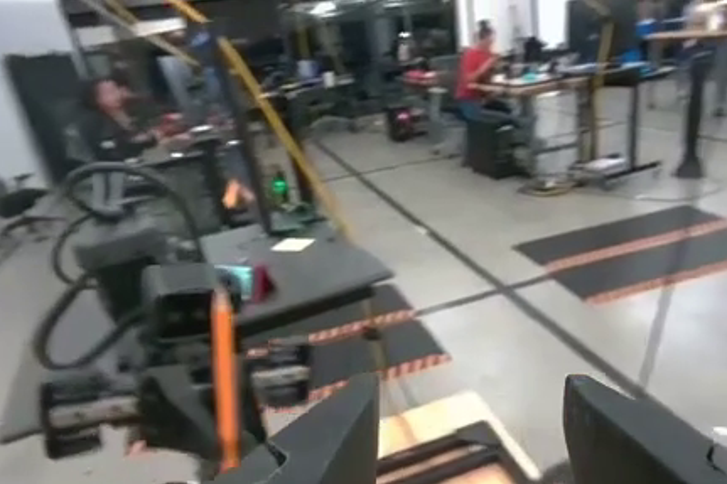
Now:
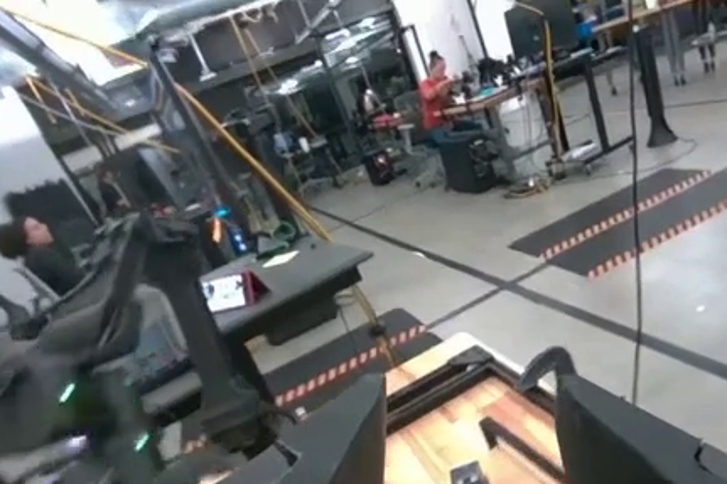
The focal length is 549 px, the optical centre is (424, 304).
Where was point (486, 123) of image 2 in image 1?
[519, 109]
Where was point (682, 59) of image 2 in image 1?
[726, 90]
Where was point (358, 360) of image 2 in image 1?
[340, 330]
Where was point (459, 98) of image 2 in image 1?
[499, 77]
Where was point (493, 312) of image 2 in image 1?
[485, 315]
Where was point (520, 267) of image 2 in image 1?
[521, 273]
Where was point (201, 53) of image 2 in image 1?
out of view
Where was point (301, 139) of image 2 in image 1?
[326, 72]
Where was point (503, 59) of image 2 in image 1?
[552, 45]
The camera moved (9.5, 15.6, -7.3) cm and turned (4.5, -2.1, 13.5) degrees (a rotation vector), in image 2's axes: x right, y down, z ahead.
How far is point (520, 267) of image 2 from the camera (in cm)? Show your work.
Same point in image 1: (521, 273)
Lens distortion: small
Corrected for the turn = (521, 273) rotated by (-4.5, 2.1, -13.5) degrees = (536, 291)
Shift in y = 291 - 267 = 24 px
Pixels from centre = 291 - 304 = -13 px
Depth = (focal length × move down - pixels from centre × move ahead) / shift = (549 × 15.6 - (-13) × (-7.3)) / 24 = (8564.4 - 94.9) / 24 = 8469.5 / 24 = 352.9 cm
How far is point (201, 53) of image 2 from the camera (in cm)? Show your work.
Same point in image 1: out of view, so can't triangulate
Depth ≈ 571.7 cm
